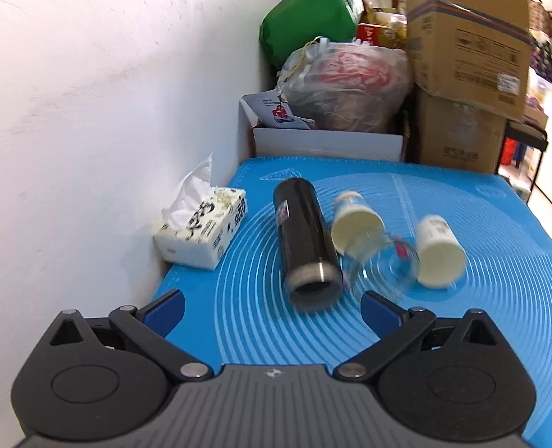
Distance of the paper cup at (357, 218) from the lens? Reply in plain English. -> That's 0.326 metres.
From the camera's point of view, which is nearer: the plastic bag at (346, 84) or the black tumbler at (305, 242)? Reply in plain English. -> The black tumbler is nearer.
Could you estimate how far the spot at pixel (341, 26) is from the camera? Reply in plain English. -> Maybe 0.574 metres.
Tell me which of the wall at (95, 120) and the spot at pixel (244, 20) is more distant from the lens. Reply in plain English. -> Farther: the spot at pixel (244, 20)
